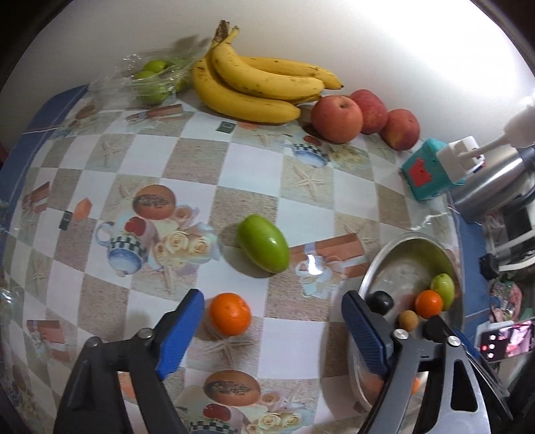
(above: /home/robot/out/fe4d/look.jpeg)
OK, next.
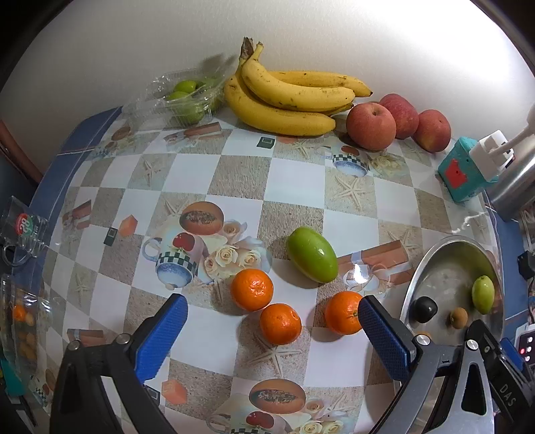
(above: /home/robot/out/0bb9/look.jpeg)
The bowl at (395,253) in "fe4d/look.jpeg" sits 20.4 cm from the camera.
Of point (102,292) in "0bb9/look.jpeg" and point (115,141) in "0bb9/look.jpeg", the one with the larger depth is point (115,141) in "0bb9/look.jpeg".
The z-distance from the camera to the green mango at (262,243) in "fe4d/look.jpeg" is 16.6 cm.
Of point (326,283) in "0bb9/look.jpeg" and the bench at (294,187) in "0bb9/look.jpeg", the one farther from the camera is the bench at (294,187) in "0bb9/look.jpeg".
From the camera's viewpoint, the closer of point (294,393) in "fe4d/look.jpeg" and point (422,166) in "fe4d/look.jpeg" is point (294,393) in "fe4d/look.jpeg".
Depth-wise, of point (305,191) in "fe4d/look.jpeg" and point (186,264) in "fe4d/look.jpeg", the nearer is point (186,264) in "fe4d/look.jpeg".
